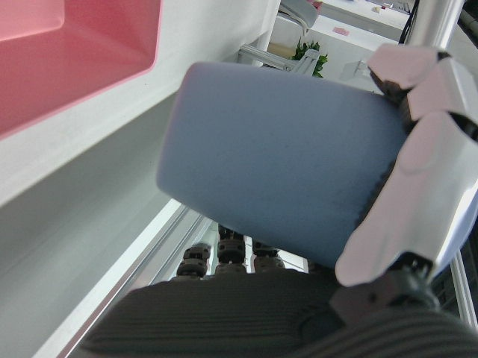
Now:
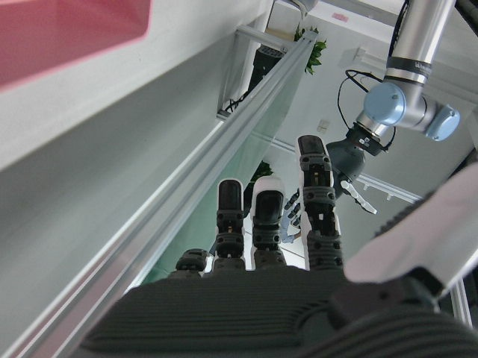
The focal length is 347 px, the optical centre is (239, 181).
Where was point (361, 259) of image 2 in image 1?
on the gripper
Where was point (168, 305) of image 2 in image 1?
on the gripper
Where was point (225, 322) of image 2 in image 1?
on the gripper
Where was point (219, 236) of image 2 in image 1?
on the gripper
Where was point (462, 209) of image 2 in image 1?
moved
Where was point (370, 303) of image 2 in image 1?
on the gripper
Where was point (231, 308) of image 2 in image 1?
on the gripper
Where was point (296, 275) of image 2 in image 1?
on the gripper
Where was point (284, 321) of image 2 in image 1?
on the gripper
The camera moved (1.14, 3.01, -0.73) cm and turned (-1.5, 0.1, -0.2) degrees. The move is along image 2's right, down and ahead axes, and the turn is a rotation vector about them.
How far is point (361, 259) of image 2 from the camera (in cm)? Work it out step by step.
Same point in image 1: it moves with the camera, so can't triangulate
Estimated depth ≈ 8.9 cm
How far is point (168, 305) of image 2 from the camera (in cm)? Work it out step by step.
Same point in image 1: it moves with the camera, so can't triangulate
Estimated depth ≈ 9.0 cm
